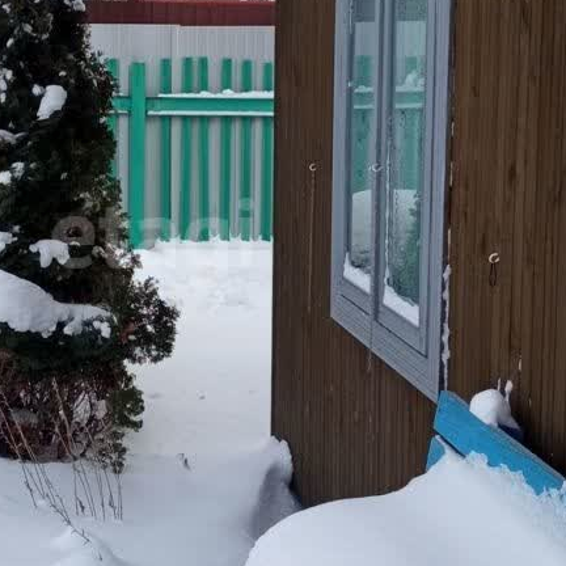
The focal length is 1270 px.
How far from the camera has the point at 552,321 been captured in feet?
9.81

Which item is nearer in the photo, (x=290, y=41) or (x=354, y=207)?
(x=354, y=207)

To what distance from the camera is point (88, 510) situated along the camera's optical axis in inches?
193

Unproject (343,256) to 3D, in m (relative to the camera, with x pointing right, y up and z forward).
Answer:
(0.22, 0.10, 4.77)

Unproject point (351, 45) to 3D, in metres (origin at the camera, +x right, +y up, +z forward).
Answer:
(0.24, 0.85, 4.54)

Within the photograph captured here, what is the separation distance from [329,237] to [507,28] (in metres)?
1.94

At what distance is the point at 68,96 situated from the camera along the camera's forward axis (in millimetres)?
5393

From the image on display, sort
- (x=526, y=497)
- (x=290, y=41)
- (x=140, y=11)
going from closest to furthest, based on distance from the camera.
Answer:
1. (x=526, y=497)
2. (x=290, y=41)
3. (x=140, y=11)

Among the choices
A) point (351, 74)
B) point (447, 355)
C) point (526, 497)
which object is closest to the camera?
point (526, 497)

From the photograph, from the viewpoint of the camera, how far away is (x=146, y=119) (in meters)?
11.1

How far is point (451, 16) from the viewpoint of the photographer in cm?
354

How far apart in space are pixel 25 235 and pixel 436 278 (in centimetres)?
230

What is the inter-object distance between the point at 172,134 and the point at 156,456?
5.77 m

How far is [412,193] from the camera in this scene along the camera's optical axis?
4019 millimetres

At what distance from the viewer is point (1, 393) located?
5.39 m

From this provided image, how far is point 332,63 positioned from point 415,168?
3.36 ft

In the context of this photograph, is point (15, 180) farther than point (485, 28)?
Yes

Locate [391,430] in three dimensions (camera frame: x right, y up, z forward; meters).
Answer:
(0.35, -0.48, 4.23)

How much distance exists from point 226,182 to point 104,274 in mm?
5893

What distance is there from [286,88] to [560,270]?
2.90 metres

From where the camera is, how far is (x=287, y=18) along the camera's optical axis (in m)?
5.61

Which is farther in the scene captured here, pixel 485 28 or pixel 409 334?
pixel 409 334

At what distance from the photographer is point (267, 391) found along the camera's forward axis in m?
7.40
